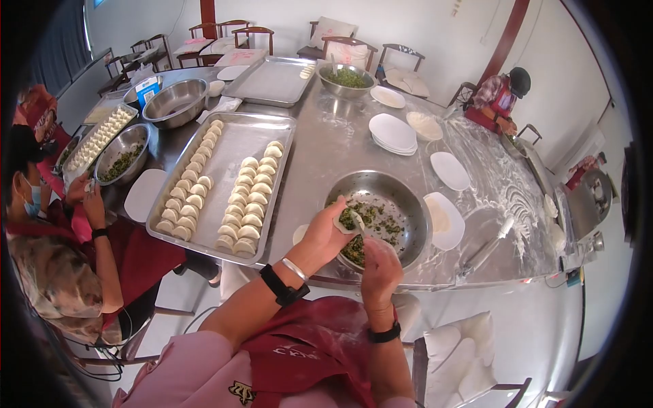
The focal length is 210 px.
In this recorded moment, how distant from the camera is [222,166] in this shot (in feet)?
1.905

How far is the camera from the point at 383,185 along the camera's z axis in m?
0.562

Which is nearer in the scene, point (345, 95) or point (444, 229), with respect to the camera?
point (444, 229)

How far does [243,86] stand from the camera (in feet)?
2.730

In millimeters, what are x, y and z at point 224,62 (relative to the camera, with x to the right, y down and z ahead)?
(-765, -1056, 1284)

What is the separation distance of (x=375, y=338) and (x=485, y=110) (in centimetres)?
164.7

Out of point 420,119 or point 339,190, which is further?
point 420,119

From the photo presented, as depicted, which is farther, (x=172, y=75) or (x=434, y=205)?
(x=172, y=75)

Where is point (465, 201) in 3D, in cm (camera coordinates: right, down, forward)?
(54.6, 2.3, 65.4)

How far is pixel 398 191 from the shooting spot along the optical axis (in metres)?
0.557

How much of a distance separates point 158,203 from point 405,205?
69.2 cm

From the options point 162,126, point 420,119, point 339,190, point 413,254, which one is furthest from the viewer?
point 420,119

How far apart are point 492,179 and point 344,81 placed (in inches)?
35.08

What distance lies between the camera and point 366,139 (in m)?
0.737

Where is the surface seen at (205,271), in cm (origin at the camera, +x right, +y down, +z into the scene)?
(-56.0, 36.9, 85.5)

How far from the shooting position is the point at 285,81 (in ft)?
2.977

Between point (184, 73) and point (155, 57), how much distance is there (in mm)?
1936

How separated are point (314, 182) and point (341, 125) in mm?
297

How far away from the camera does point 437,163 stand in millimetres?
715

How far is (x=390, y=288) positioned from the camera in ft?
1.009

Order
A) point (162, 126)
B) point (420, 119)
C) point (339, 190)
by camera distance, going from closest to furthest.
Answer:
point (339, 190) < point (162, 126) < point (420, 119)

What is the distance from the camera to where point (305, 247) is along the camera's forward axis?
31.9 centimetres

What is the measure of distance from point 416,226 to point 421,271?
0.415 ft
